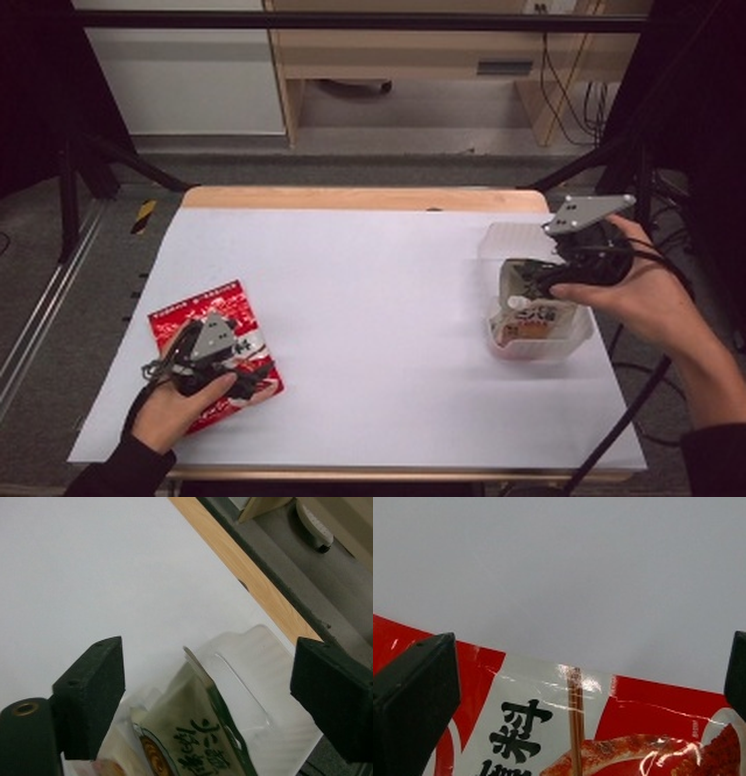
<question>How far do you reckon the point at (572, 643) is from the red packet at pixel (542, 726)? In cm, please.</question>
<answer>5.0</answer>
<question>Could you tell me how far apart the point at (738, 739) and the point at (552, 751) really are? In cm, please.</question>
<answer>7.2</answer>
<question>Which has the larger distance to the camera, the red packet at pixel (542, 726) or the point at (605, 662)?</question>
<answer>point at (605, 662)</answer>
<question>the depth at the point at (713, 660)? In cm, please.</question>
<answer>14.7</answer>
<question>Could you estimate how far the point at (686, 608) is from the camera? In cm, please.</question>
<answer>16.5</answer>
